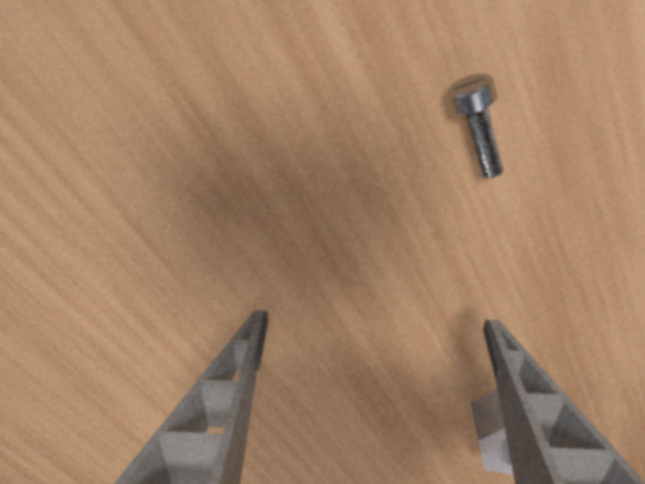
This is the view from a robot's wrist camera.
Now determine: the bolt at (475, 105) or the surface at (320, 186), which is farther from the camera?
Answer:
surface at (320, 186)
Identify whichever of the surface at (13, 430) and the surface at (343, 97) lies farther from the camera.
Answer:
surface at (13, 430)
Give me the range from the camera to the surface at (200, 290). Report lengths in cm.
Answer:
18
What distance is the surface at (397, 281) from the camera at, in cm?
Answer:
18
How far back from the lens is the surface at (565, 146), in cm?
Answer:
15
Estimate the camera's range to the surface at (449, 320). Report lengths in cm.
Answer:
19
